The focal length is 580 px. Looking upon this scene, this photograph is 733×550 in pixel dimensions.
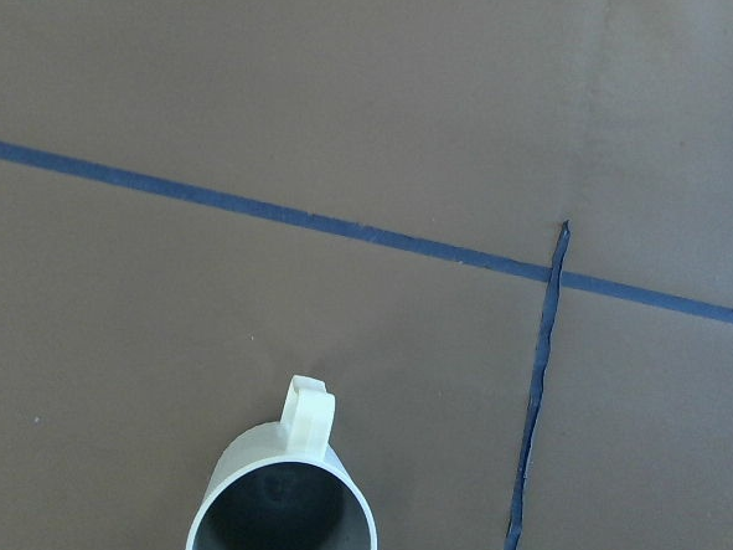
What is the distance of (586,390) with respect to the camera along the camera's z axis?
1.246ft

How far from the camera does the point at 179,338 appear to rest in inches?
13.26

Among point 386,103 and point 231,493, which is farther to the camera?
point 386,103

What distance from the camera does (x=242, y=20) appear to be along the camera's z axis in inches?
13.95

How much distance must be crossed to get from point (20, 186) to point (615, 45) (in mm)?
391

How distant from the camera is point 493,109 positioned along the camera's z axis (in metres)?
0.380

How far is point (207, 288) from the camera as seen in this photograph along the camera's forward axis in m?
0.341

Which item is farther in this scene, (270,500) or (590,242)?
(590,242)

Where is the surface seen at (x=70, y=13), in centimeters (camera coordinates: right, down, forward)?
(-17.4, -15.4, 33.6)

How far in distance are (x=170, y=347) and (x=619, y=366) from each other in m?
0.288

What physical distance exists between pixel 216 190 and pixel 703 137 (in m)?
0.337

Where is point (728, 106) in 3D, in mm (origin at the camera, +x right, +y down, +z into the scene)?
(259, -121, 411)

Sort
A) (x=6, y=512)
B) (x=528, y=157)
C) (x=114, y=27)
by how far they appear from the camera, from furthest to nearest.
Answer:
1. (x=528, y=157)
2. (x=114, y=27)
3. (x=6, y=512)

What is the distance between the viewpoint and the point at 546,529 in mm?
369

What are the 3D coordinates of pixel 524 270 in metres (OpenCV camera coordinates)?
(0.103, -0.003, 0.378)

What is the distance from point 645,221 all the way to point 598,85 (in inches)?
3.89

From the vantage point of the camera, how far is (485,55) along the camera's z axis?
381 mm

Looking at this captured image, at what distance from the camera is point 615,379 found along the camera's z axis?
0.384 meters

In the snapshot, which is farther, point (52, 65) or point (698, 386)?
point (698, 386)

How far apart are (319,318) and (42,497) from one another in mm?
182

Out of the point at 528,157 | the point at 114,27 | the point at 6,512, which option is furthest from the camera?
the point at 528,157

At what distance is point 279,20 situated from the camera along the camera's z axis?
0.358 m

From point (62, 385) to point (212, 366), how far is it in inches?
3.25
